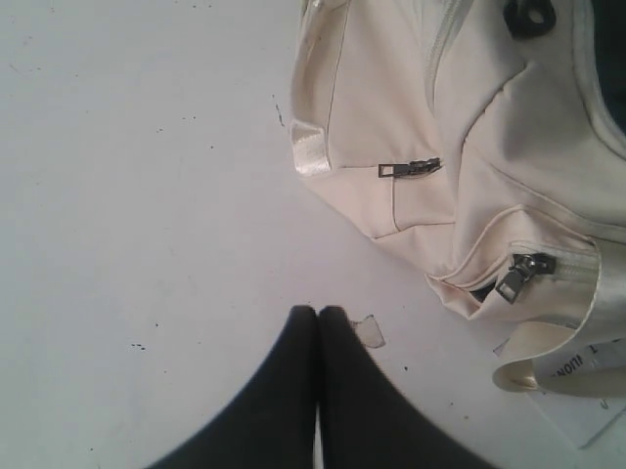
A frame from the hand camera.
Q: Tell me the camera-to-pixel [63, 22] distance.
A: 40.3cm.
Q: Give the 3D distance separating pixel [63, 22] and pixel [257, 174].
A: 23.3cm.
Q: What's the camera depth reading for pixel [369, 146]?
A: 28.5cm.
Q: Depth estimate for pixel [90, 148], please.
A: 32.9cm.
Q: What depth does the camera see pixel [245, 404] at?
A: 7.4cm.
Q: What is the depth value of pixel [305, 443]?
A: 6.4cm.
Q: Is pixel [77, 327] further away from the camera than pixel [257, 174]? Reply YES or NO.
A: NO.
